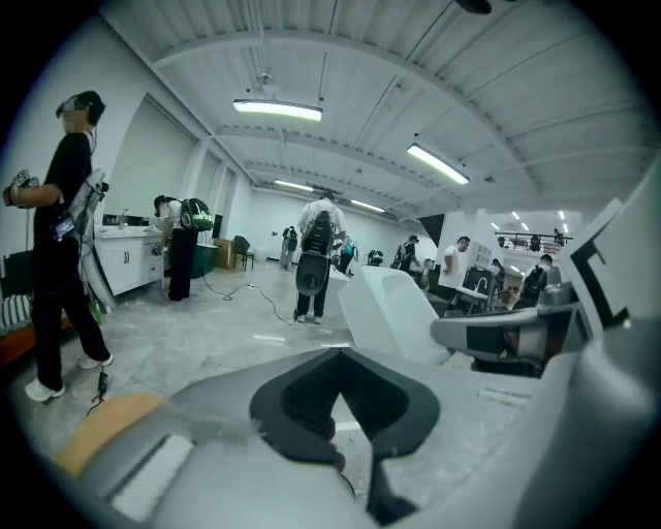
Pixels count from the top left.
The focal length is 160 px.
What's the depth of the surface at (x=362, y=208) in this frame? Give it in feet.

15.5

Distance to the surface at (x=283, y=198) exceeds distance to the surface at (x=436, y=214) by how much? Give it in feet.

2.8

What's the camera depth reading for the surface at (x=272, y=176)? Give it in feet.

13.3

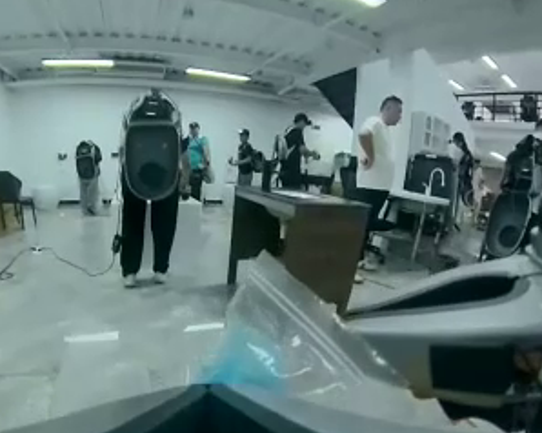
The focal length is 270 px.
What's the depth of the surface at (x=84, y=153) in this frame? Give it in feet.

12.4

Distance to the surface at (x=433, y=204) exceeds distance to the surface at (x=211, y=326) by how much? Give it in feet.

5.3

What's the camera depth reading for the surface at (x=386, y=75)? Give it in feet.

11.7

